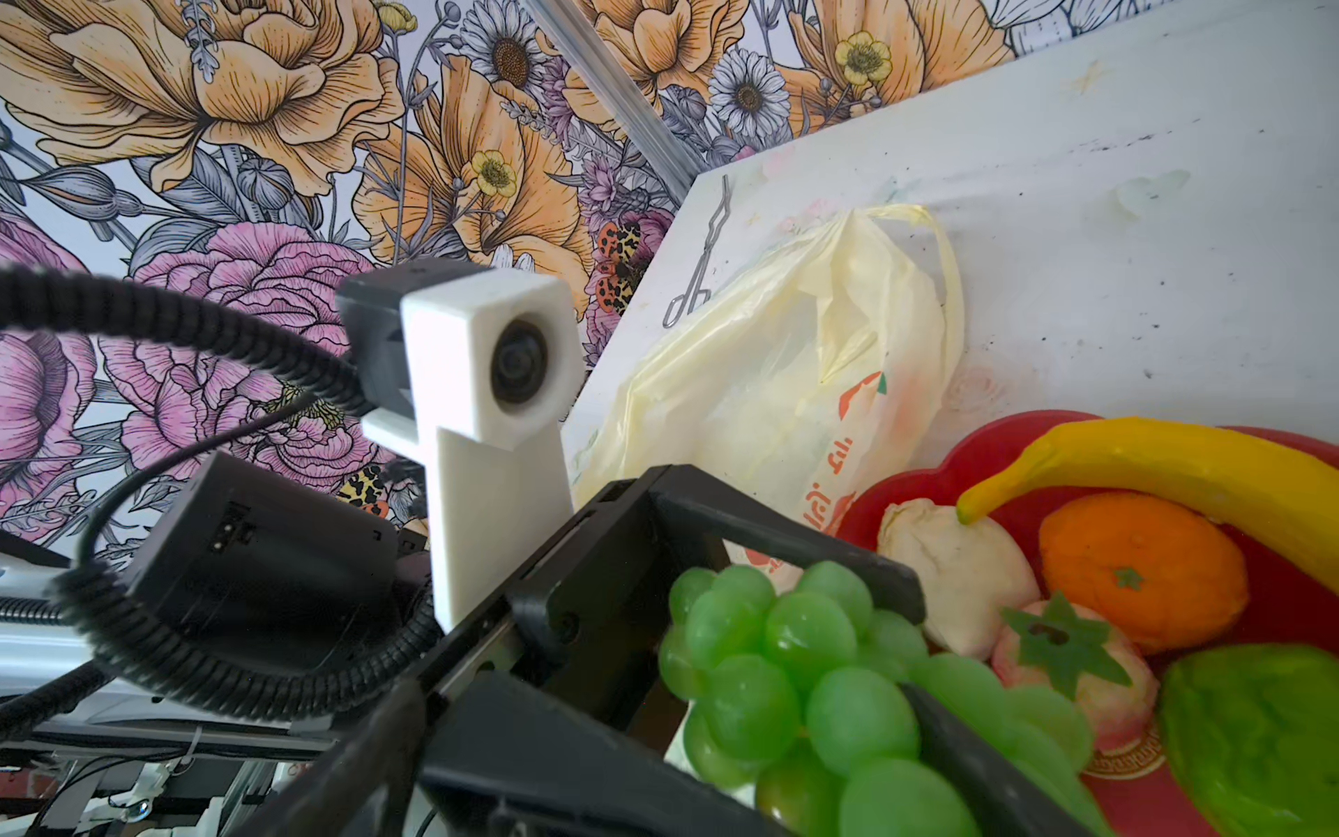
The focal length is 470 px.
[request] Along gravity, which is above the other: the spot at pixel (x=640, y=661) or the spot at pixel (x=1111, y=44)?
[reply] The spot at pixel (x=640, y=661) is higher.
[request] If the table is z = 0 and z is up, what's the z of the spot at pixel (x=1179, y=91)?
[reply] It's 0.0 inches up.
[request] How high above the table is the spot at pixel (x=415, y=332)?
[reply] Its height is 12.6 inches.
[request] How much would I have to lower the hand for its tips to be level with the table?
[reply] The tips are 10.1 inches up.
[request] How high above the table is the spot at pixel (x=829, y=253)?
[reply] It's 4.4 inches up.
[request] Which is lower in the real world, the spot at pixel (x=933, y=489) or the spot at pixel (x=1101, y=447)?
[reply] It's the spot at pixel (x=933, y=489).
